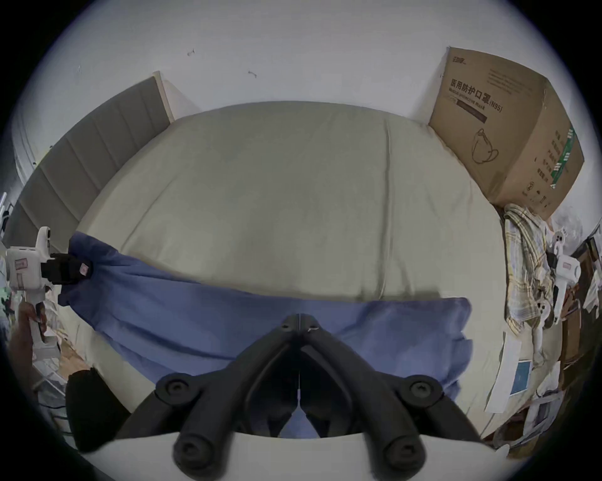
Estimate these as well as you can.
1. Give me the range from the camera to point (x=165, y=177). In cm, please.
About 37.0 cm
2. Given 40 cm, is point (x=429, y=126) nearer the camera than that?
Nope
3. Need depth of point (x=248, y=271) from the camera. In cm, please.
About 23.2 cm
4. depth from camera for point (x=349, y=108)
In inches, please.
About 25.2 in
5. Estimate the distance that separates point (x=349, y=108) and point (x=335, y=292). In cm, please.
About 80.7 cm
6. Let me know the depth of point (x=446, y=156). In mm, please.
About 446 mm
